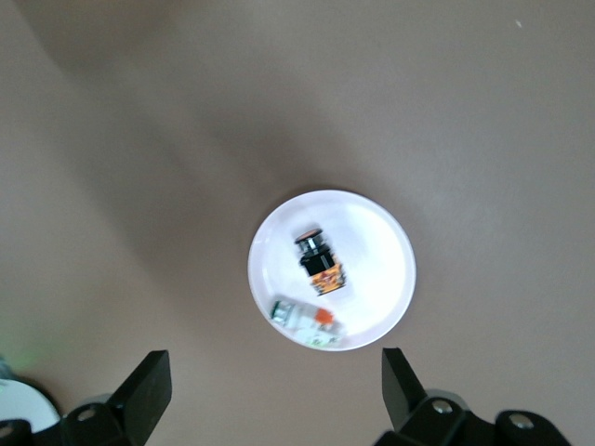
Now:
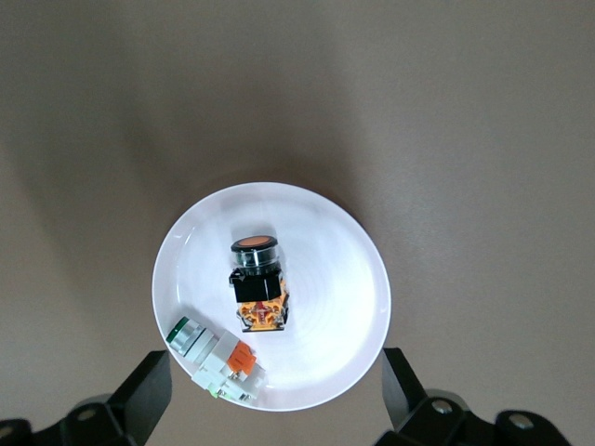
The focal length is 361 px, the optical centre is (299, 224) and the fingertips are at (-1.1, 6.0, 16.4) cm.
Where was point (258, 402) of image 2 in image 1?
[343, 344]
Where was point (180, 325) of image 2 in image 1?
[276, 306]
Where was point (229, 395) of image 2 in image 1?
[322, 341]
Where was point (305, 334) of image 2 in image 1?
[361, 288]
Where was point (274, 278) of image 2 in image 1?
[327, 254]
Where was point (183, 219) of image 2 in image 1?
[258, 235]
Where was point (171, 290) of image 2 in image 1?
[264, 285]
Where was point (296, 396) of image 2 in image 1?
[366, 334]
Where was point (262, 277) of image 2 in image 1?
[319, 255]
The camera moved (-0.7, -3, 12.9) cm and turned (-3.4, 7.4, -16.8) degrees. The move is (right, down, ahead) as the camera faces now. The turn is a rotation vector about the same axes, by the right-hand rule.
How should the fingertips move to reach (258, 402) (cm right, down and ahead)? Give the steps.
In image 1: (343, 344)
Lens distortion: small
With the camera's turn undone = (343, 344) rotated by (3.4, -7.4, 16.8) degrees = (264, 321)
Shift in y = 321 - 402 = -81 px
Pixels from centre = 321 - 224 = 97 px
Depth = (focal length * move down - pixels from centre * move ahead) / shift = (361 * (-3) - 97 * 12.9) / (-81) = (-1083 - 1251.3) / (-81) = -2334.3 / (-81) = 28.8 cm
Right of the camera: about -3.3 cm
Down from the camera: about 14.4 cm
From the fingertips = (right, down, depth) - fingertips = (-3.3, 14.4, 28.8) - (-1.1, 6.0, 16.4) = (-2.2, 8.4, 12.4) cm
Would the fingertips close on that exact spot? no
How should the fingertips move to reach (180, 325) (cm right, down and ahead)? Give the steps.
In image 1: (276, 306)
Lens distortion: small
With the camera's turn undone = (276, 306) rotated by (3.4, -7.4, 16.8) degrees = (210, 268)
Shift in y = 268 - 325 = -57 px
Pixels from centre = 268 - 224 = 44 px
Depth = (focal length * move down - pixels from centre * move ahead) / shift = (361 * (-3) - 44 * 12.9) / (-57) = (-1083 - 567.6) / (-57) = -1650.6 / (-57) = 29.0 cm
Right of the camera = (x - centre x) * depth / focal length = (180 - 299) * 29.0 / 361 = -9.6 cm
Down from the camera = (y - centre y) * depth / focal length = (325 - 224) * 29.0 / 361 = 8.1 cm
From the fingertips = (right, down, depth) - fingertips = (-9.6, 8.1, 29.0) - (-1.1, 6.0, 16.4) = (-8.5, 2.1, 12.6) cm
Would the fingertips close on that exact spot? no
